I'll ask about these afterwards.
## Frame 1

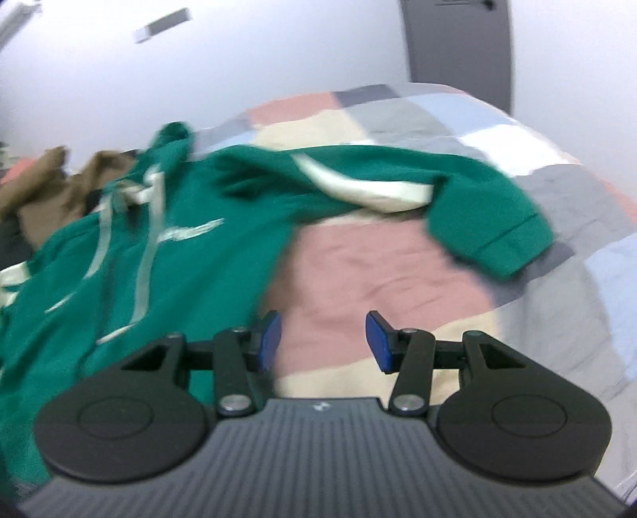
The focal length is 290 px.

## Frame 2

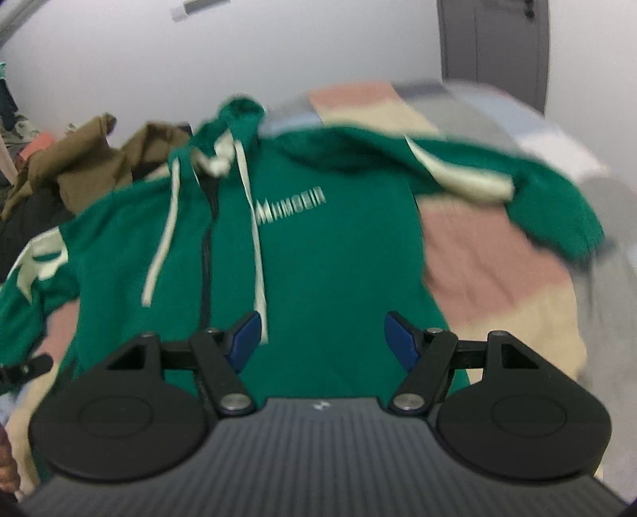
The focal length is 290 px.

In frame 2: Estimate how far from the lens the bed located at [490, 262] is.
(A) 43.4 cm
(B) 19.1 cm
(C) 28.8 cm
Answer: (C)
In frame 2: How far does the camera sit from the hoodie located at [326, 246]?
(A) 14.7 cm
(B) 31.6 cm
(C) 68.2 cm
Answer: (B)
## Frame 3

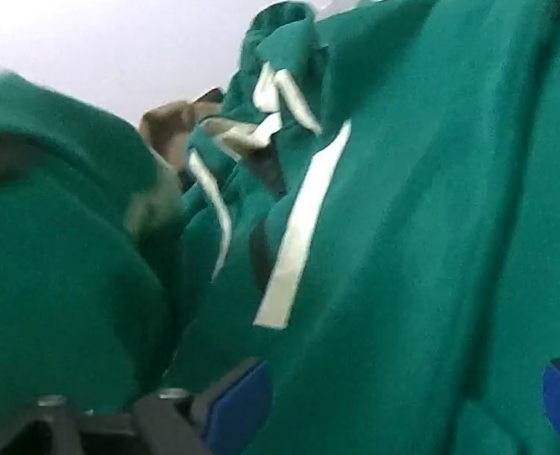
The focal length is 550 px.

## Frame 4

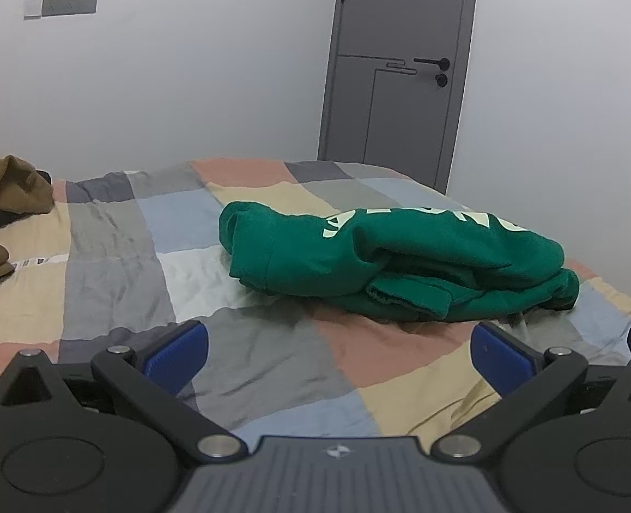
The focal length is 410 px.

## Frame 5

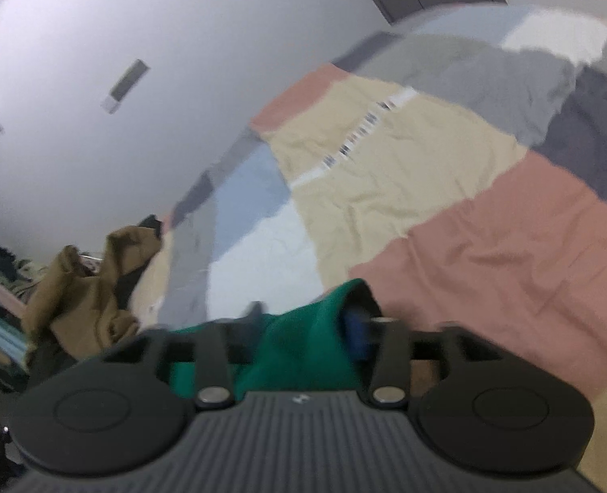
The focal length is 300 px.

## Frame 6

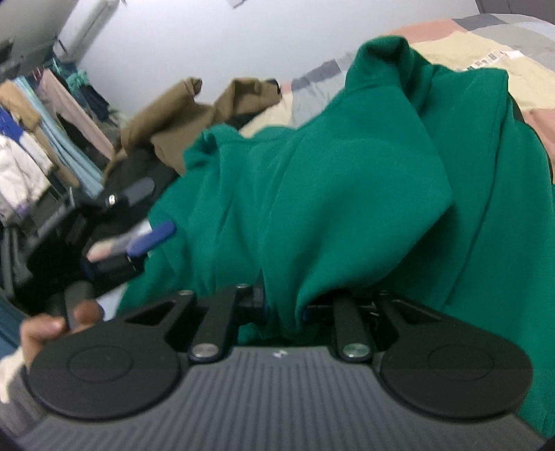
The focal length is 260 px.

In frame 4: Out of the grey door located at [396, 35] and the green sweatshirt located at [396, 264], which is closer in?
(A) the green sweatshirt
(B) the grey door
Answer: (A)
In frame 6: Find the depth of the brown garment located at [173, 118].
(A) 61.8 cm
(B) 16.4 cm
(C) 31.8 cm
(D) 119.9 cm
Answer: (A)
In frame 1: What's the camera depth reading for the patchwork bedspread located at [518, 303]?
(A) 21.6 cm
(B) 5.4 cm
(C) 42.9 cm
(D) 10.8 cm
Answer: (A)
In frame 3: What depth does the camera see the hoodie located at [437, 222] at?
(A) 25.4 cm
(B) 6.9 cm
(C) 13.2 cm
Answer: (A)
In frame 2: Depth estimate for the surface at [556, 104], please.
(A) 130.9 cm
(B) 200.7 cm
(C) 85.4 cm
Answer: (C)
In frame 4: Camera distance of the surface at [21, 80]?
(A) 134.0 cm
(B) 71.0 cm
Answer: (A)
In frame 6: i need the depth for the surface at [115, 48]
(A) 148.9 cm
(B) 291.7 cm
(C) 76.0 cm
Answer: (A)
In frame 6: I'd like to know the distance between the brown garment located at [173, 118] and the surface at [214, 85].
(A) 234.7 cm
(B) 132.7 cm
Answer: (B)
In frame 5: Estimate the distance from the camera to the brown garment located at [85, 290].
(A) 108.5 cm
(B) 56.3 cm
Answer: (B)
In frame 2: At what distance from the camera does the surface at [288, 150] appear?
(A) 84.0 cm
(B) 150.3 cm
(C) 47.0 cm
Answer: (C)
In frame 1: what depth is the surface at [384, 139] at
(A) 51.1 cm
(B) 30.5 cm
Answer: (A)
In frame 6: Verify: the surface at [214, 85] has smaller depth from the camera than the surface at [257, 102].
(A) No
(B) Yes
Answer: (A)
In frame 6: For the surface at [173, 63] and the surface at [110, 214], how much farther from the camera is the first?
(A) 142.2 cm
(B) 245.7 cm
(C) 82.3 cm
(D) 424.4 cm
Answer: (A)
